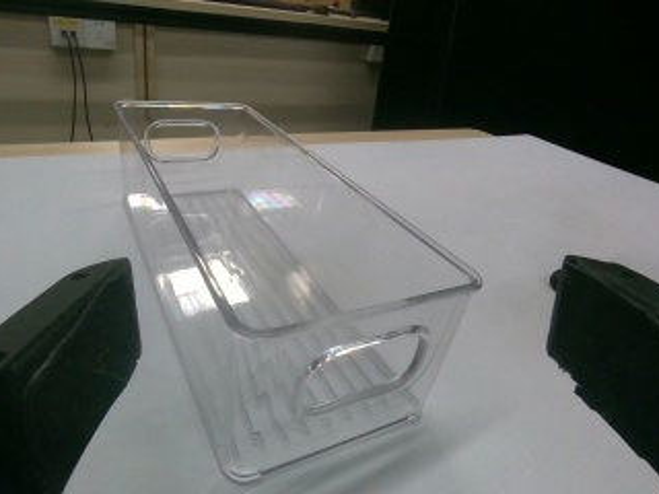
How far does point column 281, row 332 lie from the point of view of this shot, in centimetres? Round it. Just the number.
13

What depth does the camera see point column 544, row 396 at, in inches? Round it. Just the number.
9

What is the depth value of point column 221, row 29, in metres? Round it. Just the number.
1.15

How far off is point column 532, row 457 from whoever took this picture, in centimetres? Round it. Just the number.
20

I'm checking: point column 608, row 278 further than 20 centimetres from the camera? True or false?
false

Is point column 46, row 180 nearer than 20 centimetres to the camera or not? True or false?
false

